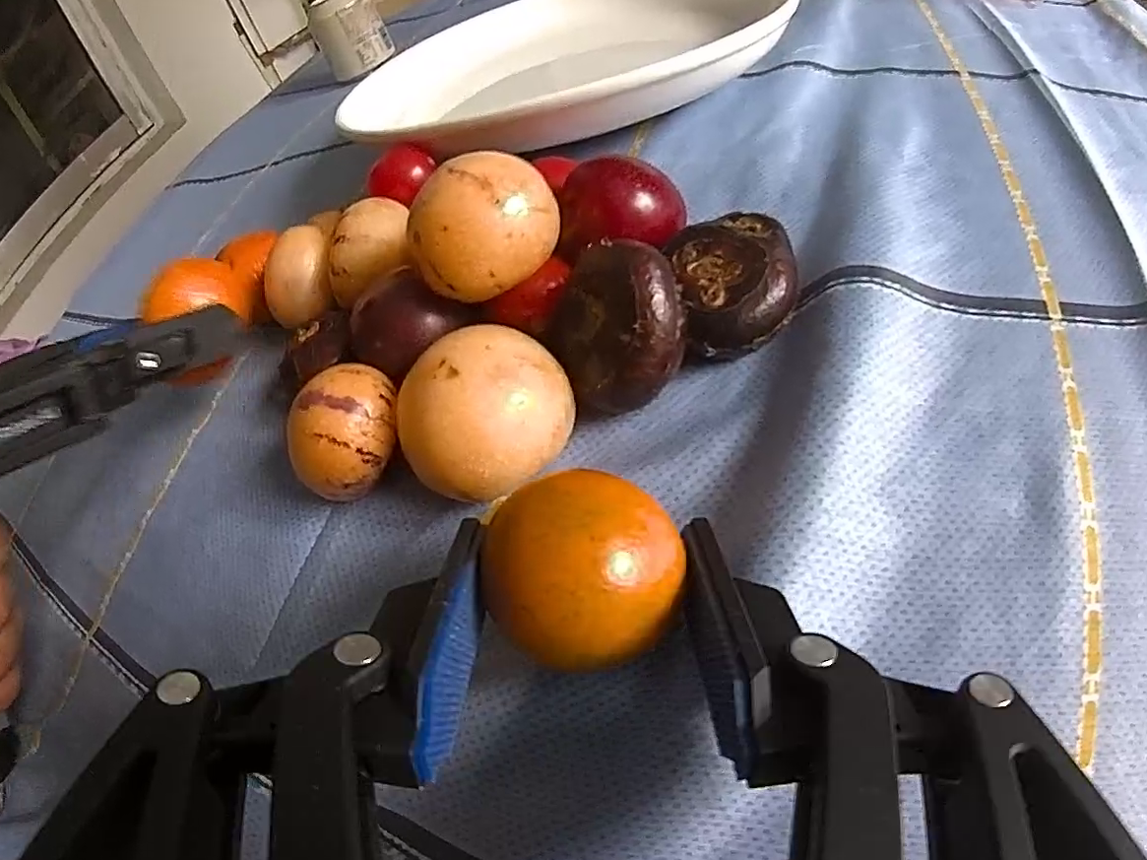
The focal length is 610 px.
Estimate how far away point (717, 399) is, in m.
0.157
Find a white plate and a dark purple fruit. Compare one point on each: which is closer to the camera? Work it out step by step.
White plate: at (600, 55), depth ≈ 32.2 cm
Dark purple fruit: at (616, 336), depth ≈ 14.5 cm
Depths: 14.5 < 32.2
Closer: dark purple fruit
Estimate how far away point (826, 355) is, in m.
0.148
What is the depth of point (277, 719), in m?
0.065
